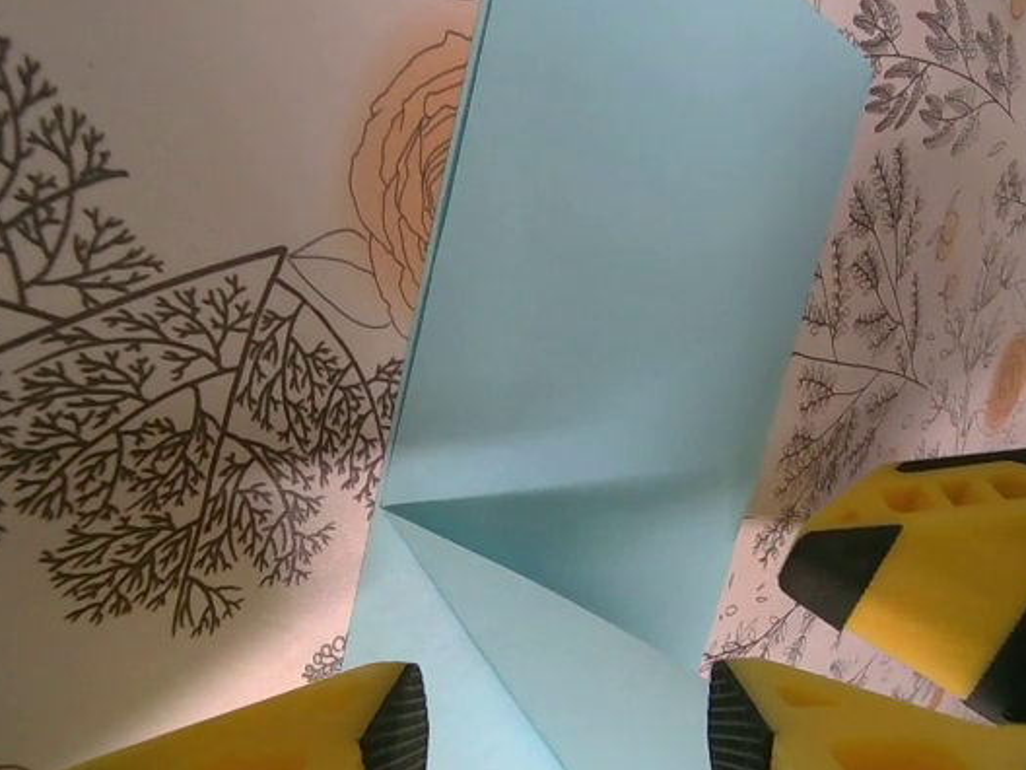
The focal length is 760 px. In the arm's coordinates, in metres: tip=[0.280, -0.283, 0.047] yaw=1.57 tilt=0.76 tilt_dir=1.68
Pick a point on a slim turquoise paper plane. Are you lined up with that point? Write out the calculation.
Slim turquoise paper plane: pixel (659, 111)
Spot straight below the gripper: (422, 587)
Gap right in the picture: about 0.050 m
Gap up in the picture: about 0.067 m
Picture right, in the arm's axes = (cos(yaw), sin(yaw)) = (cos(1.57), sin(1.57)) = (0.001, 1.000)
Picture up, in the arm's axes = (-sin(yaw), cos(yaw)) = (-1.000, 0.001)
Move = gap right * picture right + gap up * picture up = 0.050 * (0.001, 1.000) + 0.067 * (-1.000, 0.001) = (-0.067, 0.050) m
New position = tip + move = (0.280, -0.283) + (-0.067, 0.050) = (0.213, -0.233) m
Distance to move = sqrt((-0.067)^2 + 0.050^2) = 0.084 m
Lined up (within 0.02 m)? 0.084 >= 0.02, so no
